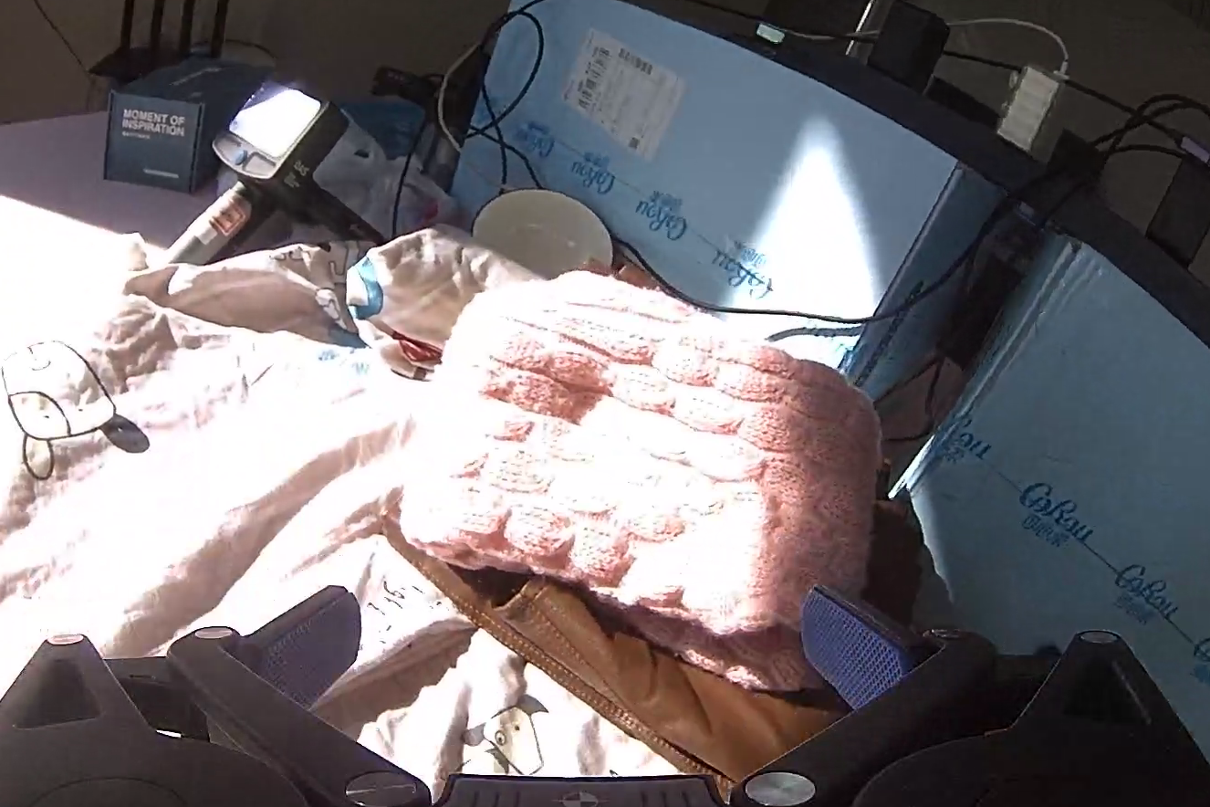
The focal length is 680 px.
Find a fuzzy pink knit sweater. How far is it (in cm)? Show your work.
Pixel: (603, 436)
Opposite edges: (434, 377), (866, 556)
Size in pixels = √((866 - 434)² + (556 - 377)²) = 468 px
Physical size ≈ 20.9 cm
Depth = focal length · physical size / size in pixels = 680 · 20.9 / 468 = 30.4 cm
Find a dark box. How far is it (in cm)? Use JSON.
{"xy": [167, 120], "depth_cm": 52.3}
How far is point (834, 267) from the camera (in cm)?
41.6
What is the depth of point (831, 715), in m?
0.29
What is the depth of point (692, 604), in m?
0.27
